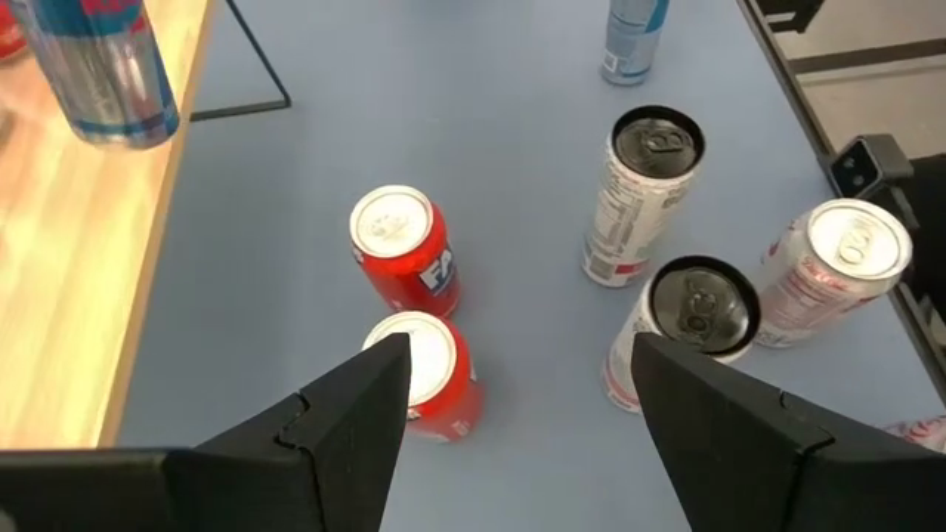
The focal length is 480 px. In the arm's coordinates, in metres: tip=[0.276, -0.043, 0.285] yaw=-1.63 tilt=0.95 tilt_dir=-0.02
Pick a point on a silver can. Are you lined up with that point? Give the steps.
Silver can: at (835, 260)
Where the gripper would land if lowered vertically: (518, 510)
Error right in the image ≈ 0.187 m
Error up in the image ≈ 0.110 m
Image right, in the arm's axes = (cos(yaw), sin(yaw)) = (cos(-1.63), sin(-1.63)) = (-0.059, -0.998)
Image up, in the arm's axes = (-sin(yaw), cos(yaw)) = (0.998, -0.059)
Move = error right × image right + error up × image up = 0.187 × (-0.059, -0.998) + 0.110 × (0.998, -0.059) = (0.099, -0.193) m
Goal = tip + move = (0.276, -0.043) + (0.099, -0.193) = (0.375, -0.236) m
Length of the move = √(0.099² + (-0.193)²) = 0.217 m
Lined up (within 0.02 m)? 0.217 ≥ 0.02, so no
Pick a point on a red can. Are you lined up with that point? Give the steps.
Red can: at (395, 223)
Where the gripper would land if lowered vertically: (518, 510)
Error right in the image ≈ -0.071 m
Error up in the image ≈ 0.149 m
Image right, in the arm's axes = (cos(yaw), sin(yaw)) = (cos(-1.63), sin(-1.63)) = (-0.059, -0.998)
Image up, in the arm's axes = (-sin(yaw), cos(yaw)) = (0.998, -0.059)
Move = error right × image right + error up × image up = -0.071 × (-0.059, -0.998) + 0.149 × (0.998, -0.059) = (0.153, 0.062) m
Goal = tip + move = (0.276, -0.043) + (0.153, 0.062) = (0.429, 0.019) m
Length of the move = √(0.153² + 0.062²) = 0.165 m
Lined up (within 0.02 m)? 0.165 ≥ 0.02, so no
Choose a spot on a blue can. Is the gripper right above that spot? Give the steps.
Blue can: at (90, 36)
Where the gripper would land if lowered vertically: (518, 510)
Error right in the image ≈ -0.196 m
Error up in the image ≈ 0.174 m
Image right, in the arm's axes = (cos(yaw), sin(yaw)) = (cos(-1.63), sin(-1.63)) = (-0.059, -0.998)
Image up, in the arm's axes = (-sin(yaw), cos(yaw)) = (0.998, -0.059)
Move = error right × image right + error up × image up = -0.196 × (-0.059, -0.998) + 0.174 × (0.998, -0.059) = (0.185, 0.185) m
Goal = tip + move = (0.276, -0.043) + (0.185, 0.185) = (0.461, 0.142) m
Length of the move = √(0.185² + 0.185²) = 0.262 m
Lined up (within 0.02 m)? 0.262 ≥ 0.02, so no
